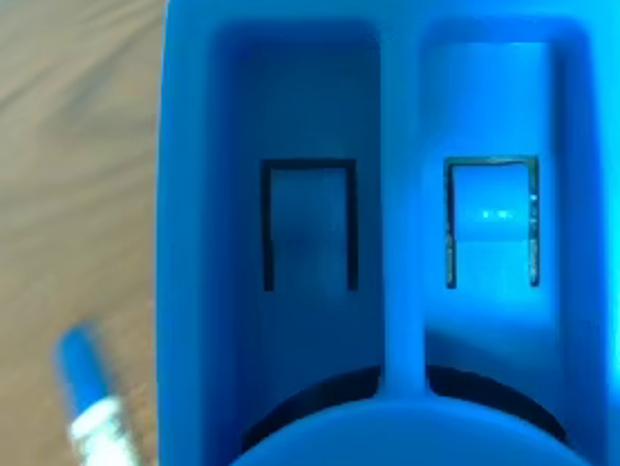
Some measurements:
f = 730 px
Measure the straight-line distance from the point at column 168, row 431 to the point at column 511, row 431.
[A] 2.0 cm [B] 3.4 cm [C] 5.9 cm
B
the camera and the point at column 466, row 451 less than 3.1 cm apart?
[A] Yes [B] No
B
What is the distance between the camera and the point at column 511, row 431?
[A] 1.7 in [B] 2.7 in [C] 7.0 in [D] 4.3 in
B
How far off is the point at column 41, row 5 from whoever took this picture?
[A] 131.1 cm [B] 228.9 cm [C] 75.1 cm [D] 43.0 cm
D
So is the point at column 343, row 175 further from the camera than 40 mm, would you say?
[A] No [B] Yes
B
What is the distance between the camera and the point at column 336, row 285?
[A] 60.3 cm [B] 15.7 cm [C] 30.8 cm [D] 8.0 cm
D
